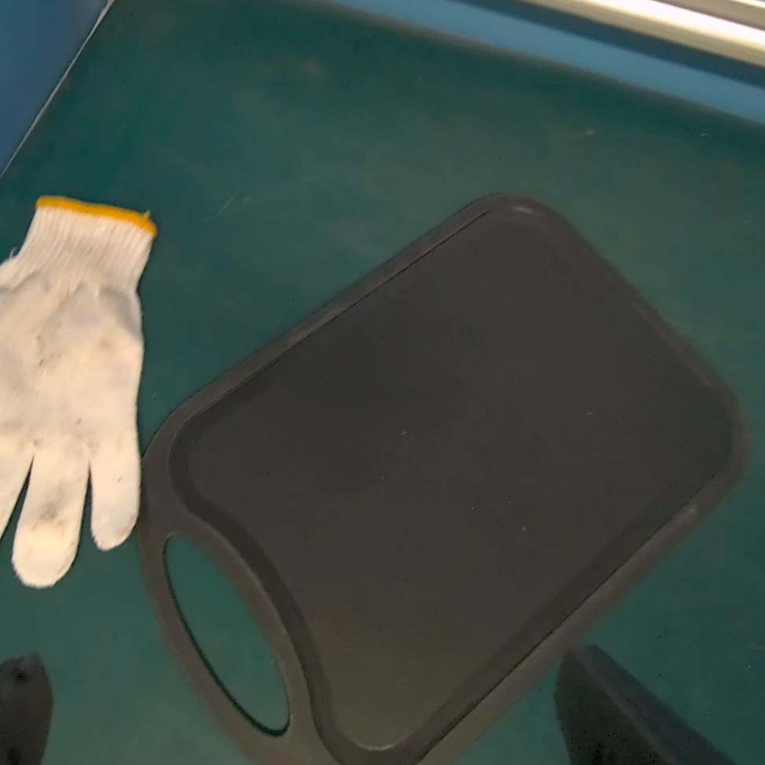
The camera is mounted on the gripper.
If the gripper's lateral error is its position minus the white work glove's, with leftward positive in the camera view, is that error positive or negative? negative
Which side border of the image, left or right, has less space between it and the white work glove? left
